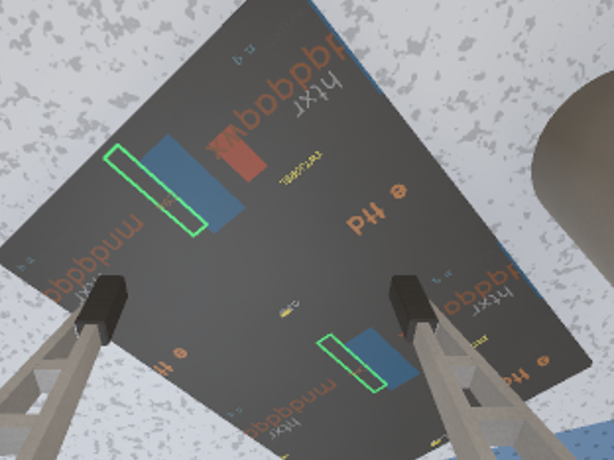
Question: What's the z-distance of the book located at (290, 248) from the camera, in centimetres? Digits only.
Answer: 14.1

Question: How far is the surface at (372, 156) from where the picture was taken, in centimetres? Digits only.
Answer: 12.7

Question: From this vantage point, how far off is the surface at (583, 403), in centimetres? Digits only.
Answer: 20.4

Question: At what distance from the camera does the surface at (162, 179) appear, in centimetres? Digits only.
Answer: 12.5

Question: What's the z-distance of the surface at (563, 85) from the camera, in centimetres? Digits only.
Answer: 13.1

Question: How far is the book located at (290, 248) from the surface at (563, 85), in centimetres? Digits only.
Answer: 9.3

Question: How far is the surface at (300, 240) from me, looking through this camera, in centimetres? Digits only.
Answer: 13.9

Question: Check whether the distance from the camera to the surface at (284, 130) is below 19 centimeters. Answer yes or no.
Answer: Yes.

